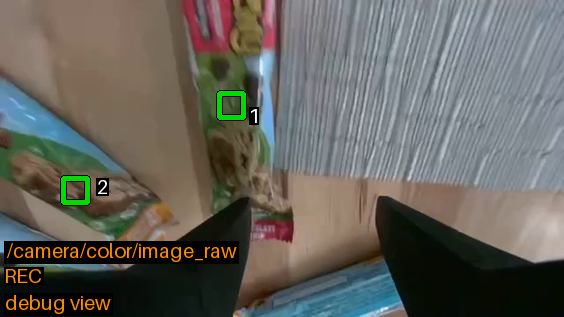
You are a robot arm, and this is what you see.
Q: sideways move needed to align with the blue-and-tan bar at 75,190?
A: left 4.1 in
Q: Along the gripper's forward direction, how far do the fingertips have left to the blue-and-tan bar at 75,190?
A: 0.7 in
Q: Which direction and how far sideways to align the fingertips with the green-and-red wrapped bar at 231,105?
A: left 1.2 in
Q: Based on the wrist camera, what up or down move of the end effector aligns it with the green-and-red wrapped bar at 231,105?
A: up 1.5 in
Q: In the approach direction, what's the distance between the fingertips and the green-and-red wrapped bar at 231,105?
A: 0.3 in
